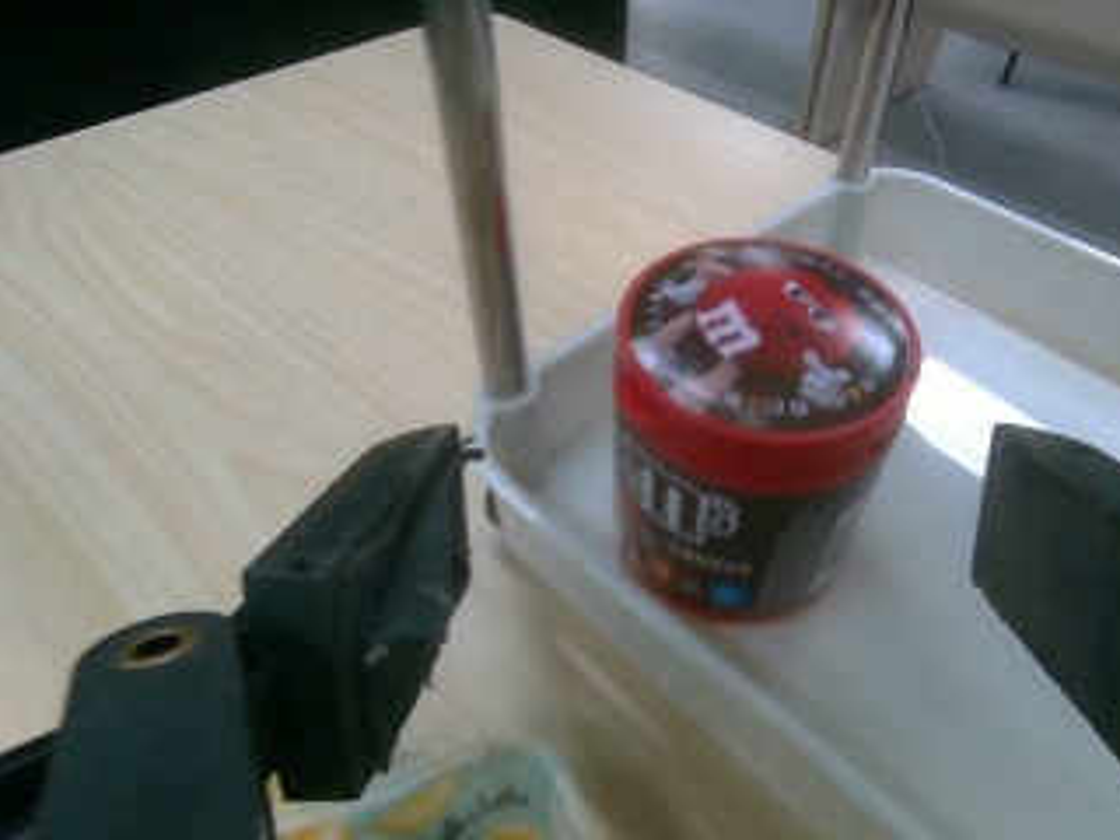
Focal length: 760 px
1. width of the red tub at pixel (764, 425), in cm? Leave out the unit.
5.8
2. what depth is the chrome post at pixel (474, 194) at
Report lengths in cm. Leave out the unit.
15.3
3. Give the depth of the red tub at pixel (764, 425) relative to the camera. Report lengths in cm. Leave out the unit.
14.4
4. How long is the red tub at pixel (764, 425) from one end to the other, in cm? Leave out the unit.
9.0
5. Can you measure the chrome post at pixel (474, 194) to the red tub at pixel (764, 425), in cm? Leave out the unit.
7.4
